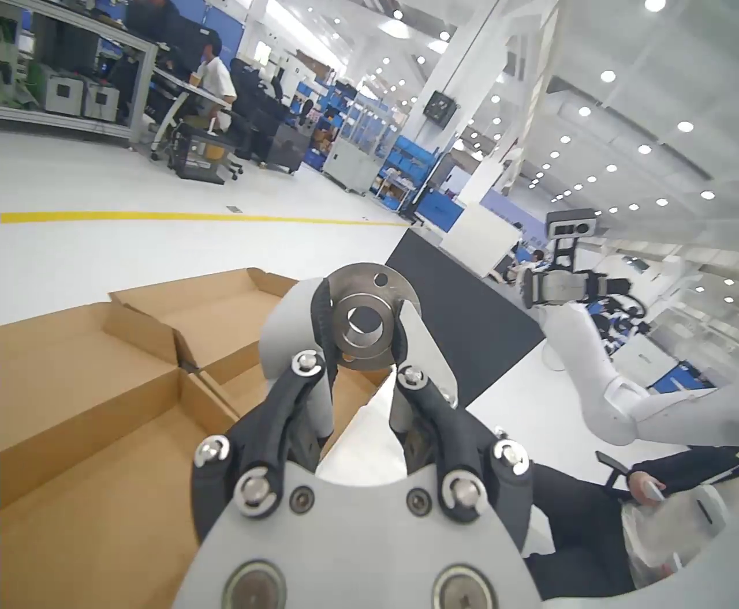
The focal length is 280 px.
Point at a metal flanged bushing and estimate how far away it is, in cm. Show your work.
Position in the image: (358, 286)
Edges: (371, 263), (381, 368)
Apparent size = √((381 - 371)² + (368 - 263)²) = 105 px
Real size ≈ 5.2 cm
Distance = focal length × real size / apparent size = 280 × 5.2 / 105 = 13.9 cm
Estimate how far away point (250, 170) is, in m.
3.74
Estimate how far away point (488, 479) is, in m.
0.07
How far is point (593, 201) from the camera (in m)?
6.38
